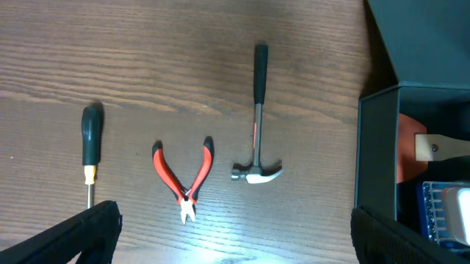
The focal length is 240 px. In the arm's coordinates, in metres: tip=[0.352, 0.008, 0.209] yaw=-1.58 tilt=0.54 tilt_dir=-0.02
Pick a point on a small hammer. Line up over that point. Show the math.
Small hammer: pixel (257, 175)
Going straight down, the gripper lands at: (234, 172)
Offset right in the image ≈ 0.029 m
Offset up in the image ≈ -0.004 m
Image right, in the arm's axes = (cos(yaw), sin(yaw)) = (cos(-1.58), sin(-1.58)) = (-0.009, -1.000)
Image up, in the arm's axes = (-sin(yaw), cos(yaw)) = (1.000, -0.009)
Move = offset right · image right + offset up · image up = 0.029 · (-0.009, -1.000) + (-0.004) · (1.000, -0.009) = (-0.004, -0.029) m
Goal = tip + move = (0.352, 0.008) + (-0.004, -0.029) = (0.348, -0.021) m
Length of the move = √((-0.004)² + (-0.029)²) = 0.029 m
Lined up before the move (within 0.02 m)? 0.029 ≥ 0.02, so no
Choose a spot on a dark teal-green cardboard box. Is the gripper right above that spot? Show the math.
Dark teal-green cardboard box: pixel (423, 26)
Going straight down, the gripper lands at: (234, 172)
Offset right in the image ≈ 0.227 m
Offset up in the image ≈ 0.180 m
Image right, in the arm's axes = (cos(yaw), sin(yaw)) = (cos(-1.58), sin(-1.58)) = (-0.009, -1.000)
Image up, in the arm's axes = (-sin(yaw), cos(yaw)) = (1.000, -0.009)
Move = offset right · image right + offset up · image up = 0.227 · (-0.009, -1.000) + 0.180 · (1.000, -0.009) = (0.178, -0.229) m
Goal = tip + move = (0.352, 0.008) + (0.178, -0.229) = (0.530, -0.221) m
Length of the move = √(0.178² + (-0.229)²) = 0.290 m
Lined up (within 0.02 m)? 0.290 ≥ 0.02, so no
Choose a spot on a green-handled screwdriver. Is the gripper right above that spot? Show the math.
Green-handled screwdriver: pixel (92, 117)
Going straight down, the gripper lands at: (234, 172)
Offset right in the image ≈ -0.182 m
Offset up in the image ≈ 0.068 m
Image right, in the arm's axes = (cos(yaw), sin(yaw)) = (cos(-1.58), sin(-1.58)) = (-0.009, -1.000)
Image up, in the arm's axes = (-sin(yaw), cos(yaw)) = (1.000, -0.009)
Move = offset right · image right + offset up · image up = -0.182 · (-0.009, -1.000) + 0.068 · (1.000, -0.009) = (0.070, 0.181) m
Goal = tip + move = (0.352, 0.008) + (0.070, 0.181) = (0.422, 0.189) m
Length of the move = √(0.070² + 0.181²) = 0.194 m
Lined up (within 0.02 m)? 0.194 ≥ 0.02, so no
